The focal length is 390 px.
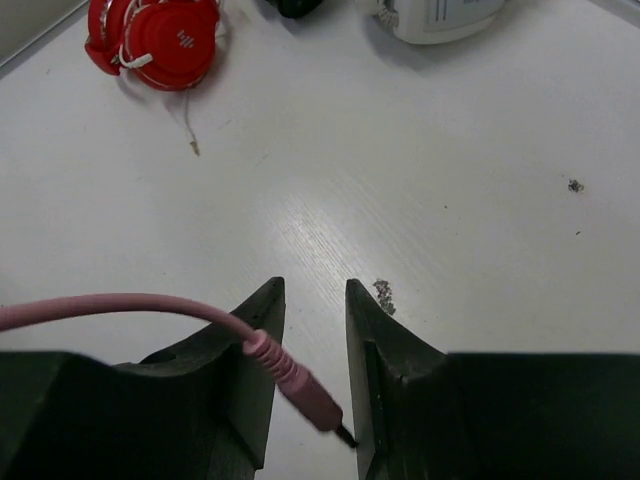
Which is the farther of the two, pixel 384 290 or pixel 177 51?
pixel 177 51

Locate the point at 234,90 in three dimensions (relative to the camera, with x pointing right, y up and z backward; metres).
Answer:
(-0.099, 0.154, -0.410)

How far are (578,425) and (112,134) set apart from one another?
1.623 feet

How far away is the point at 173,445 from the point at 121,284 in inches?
13.96

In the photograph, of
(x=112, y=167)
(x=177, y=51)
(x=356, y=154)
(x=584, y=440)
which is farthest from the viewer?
(x=112, y=167)

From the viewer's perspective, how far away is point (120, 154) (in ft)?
1.372

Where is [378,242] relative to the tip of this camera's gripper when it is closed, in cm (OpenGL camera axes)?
(4.6, 1.5, -16.9)

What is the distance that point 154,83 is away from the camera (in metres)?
0.397

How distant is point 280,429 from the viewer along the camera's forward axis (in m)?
0.288

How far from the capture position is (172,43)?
1.225 ft

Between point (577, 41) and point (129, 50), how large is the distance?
1.334 feet

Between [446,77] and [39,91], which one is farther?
[39,91]

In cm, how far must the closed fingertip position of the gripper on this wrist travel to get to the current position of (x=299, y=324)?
17.0

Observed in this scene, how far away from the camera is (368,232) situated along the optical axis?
32.3cm

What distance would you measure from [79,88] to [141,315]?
0.311 m

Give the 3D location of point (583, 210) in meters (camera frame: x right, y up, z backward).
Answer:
(0.189, 0.020, -0.289)

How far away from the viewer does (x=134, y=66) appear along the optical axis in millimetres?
362

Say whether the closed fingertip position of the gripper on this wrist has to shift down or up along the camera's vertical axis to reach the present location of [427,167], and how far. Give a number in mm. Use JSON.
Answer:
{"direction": "up", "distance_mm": 78}

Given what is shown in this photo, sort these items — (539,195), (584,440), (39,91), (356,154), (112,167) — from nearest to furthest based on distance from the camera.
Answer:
(584,440)
(539,195)
(356,154)
(112,167)
(39,91)

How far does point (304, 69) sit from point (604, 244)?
0.307m

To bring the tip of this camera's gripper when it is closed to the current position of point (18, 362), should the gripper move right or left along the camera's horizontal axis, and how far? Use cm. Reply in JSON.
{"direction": "left", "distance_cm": 2.1}

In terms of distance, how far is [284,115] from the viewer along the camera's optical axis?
0.383 m

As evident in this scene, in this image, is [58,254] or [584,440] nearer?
[584,440]

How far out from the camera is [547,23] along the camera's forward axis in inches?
13.74

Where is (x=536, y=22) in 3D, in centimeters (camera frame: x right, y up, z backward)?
(18.8, 19.5, -35.2)

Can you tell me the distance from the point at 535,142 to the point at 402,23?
0.147 metres

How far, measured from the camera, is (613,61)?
0.322m
